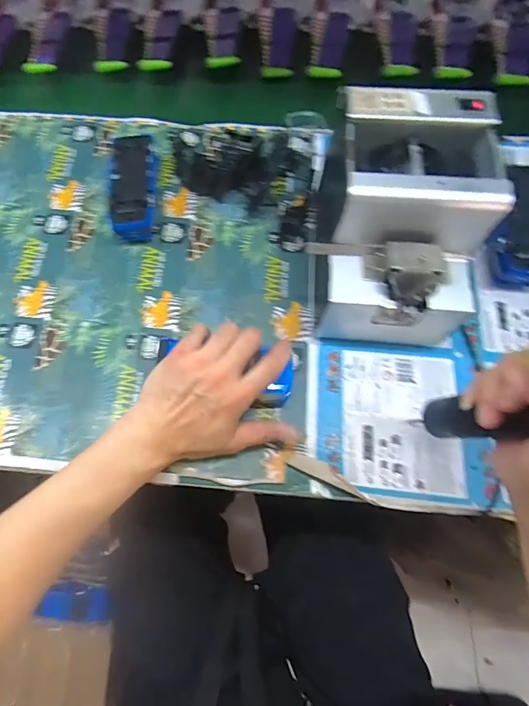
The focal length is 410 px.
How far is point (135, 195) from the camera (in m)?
0.447
